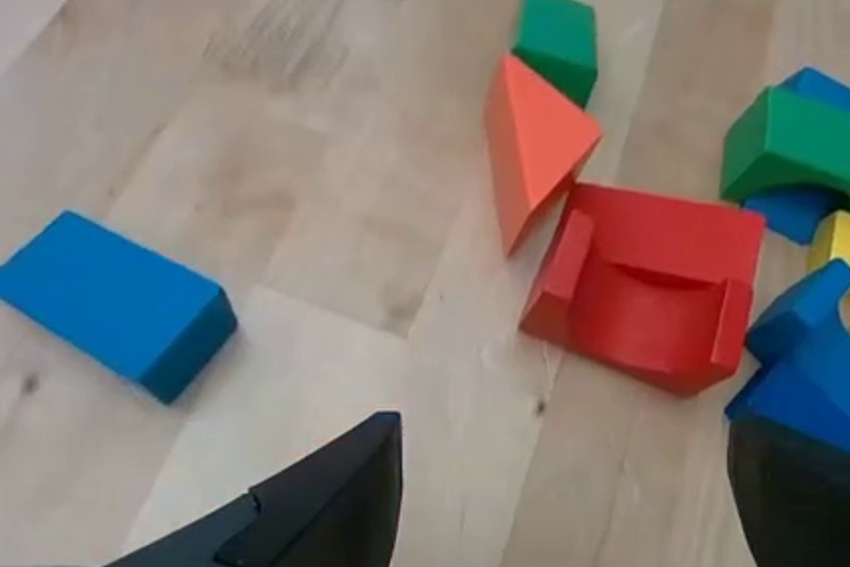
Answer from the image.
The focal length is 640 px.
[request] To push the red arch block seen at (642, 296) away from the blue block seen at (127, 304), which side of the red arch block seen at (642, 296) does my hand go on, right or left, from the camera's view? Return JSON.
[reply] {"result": "left"}
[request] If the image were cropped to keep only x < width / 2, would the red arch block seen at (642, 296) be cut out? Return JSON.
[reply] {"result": "yes"}
